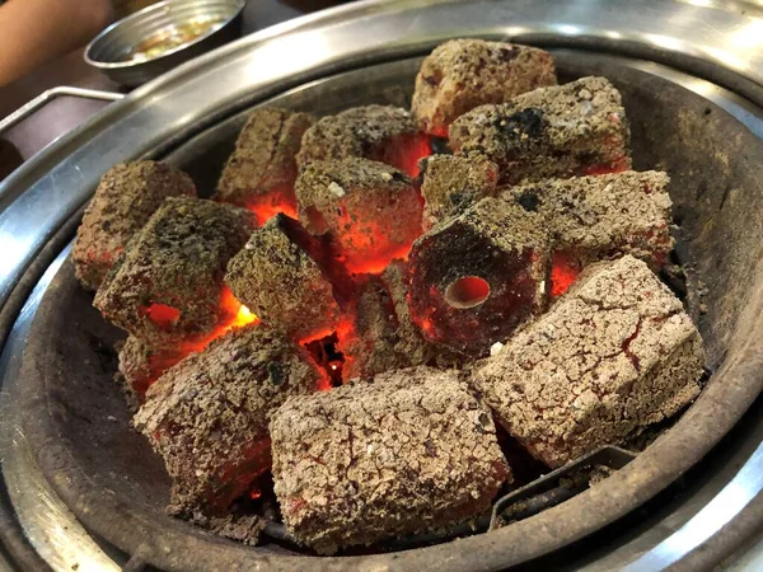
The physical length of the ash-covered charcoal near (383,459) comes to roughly 75 mm.
